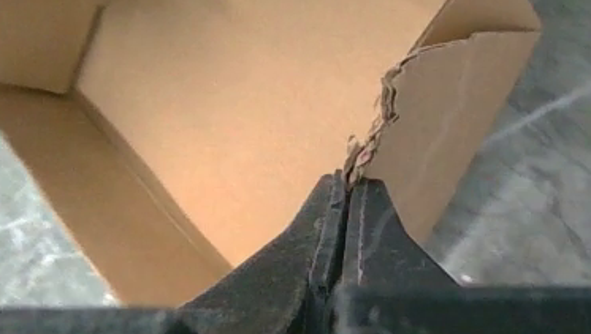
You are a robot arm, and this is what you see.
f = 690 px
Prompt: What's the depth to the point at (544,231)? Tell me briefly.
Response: Approximately 26.5 centimeters.

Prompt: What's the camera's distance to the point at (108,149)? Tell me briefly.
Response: 40.0 centimeters, roughly.

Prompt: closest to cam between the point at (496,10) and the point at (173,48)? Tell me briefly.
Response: Going with the point at (496,10).

